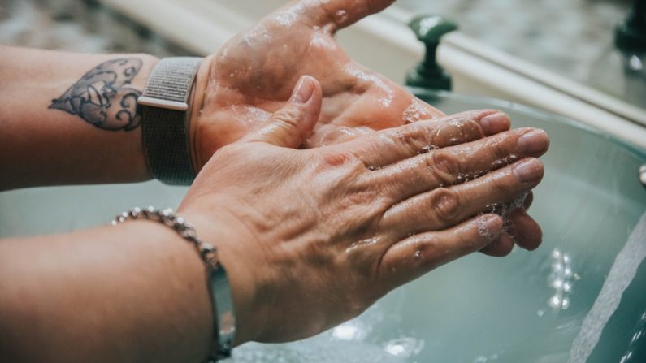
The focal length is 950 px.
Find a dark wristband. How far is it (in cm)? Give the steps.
Pixel: (169, 120)
Edges: (167, 183), (171, 58)
Size in the image = sqrt((171 - 167)**2 + (183 - 58)**2) = 125 px
Physical size ~ 6.3 cm
Depth = focal length * physical size / size in the image = 950 * 6.3 / 125 = 47.9 cm
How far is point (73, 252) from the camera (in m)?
0.333
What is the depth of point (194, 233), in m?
0.350
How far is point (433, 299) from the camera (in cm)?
48.9
